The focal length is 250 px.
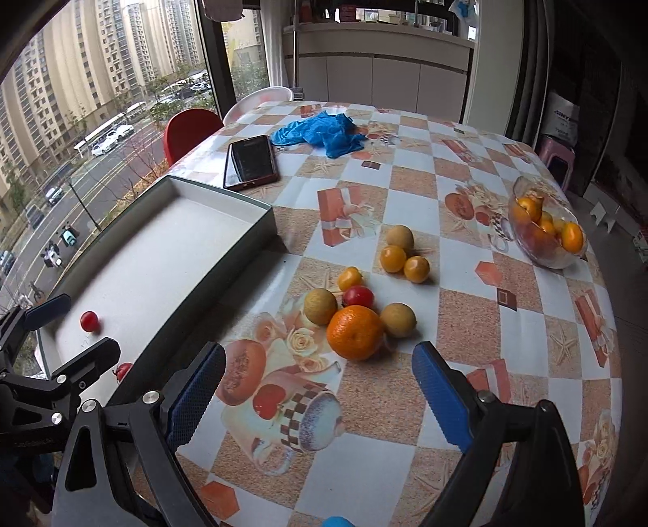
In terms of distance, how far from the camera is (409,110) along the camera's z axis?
1.230 m

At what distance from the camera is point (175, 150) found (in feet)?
2.461

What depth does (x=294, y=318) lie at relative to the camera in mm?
193

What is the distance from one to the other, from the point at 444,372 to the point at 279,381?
11.9cm

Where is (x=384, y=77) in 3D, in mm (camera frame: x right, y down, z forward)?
(400, -1198, 1097)

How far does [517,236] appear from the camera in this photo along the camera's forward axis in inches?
8.39

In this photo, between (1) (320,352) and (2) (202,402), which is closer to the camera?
(2) (202,402)

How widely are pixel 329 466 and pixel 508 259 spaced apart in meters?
0.261

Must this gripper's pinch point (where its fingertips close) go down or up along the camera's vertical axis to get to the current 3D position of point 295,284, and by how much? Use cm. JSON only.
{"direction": "up", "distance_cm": 3.0}

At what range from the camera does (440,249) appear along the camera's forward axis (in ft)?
0.740

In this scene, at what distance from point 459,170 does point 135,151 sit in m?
3.368

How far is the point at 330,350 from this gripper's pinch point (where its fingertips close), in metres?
0.051

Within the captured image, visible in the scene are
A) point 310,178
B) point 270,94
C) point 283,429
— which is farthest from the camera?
point 270,94

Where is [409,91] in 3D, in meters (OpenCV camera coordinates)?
(0.552, -1.118, 1.122)

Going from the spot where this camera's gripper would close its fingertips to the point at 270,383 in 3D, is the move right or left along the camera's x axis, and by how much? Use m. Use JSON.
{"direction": "left", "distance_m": 0.035}

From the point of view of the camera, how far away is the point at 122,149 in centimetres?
206.6

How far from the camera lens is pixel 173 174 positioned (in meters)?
0.349

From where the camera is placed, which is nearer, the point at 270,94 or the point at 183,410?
the point at 183,410

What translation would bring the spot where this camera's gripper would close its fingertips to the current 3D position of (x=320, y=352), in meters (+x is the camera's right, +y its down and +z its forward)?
(0.000, 0.019, 0.047)

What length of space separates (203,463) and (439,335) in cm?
20.3

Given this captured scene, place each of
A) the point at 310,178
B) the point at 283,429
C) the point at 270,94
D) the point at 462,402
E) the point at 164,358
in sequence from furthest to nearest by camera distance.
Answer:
the point at 270,94, the point at 310,178, the point at 164,358, the point at 283,429, the point at 462,402

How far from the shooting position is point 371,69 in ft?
3.560

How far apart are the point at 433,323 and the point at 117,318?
300 mm

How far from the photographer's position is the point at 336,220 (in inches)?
10.04

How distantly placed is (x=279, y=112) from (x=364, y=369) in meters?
0.577

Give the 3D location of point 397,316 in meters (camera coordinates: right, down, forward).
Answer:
(0.055, 0.027, 0.164)

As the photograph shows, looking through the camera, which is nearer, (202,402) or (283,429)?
(202,402)
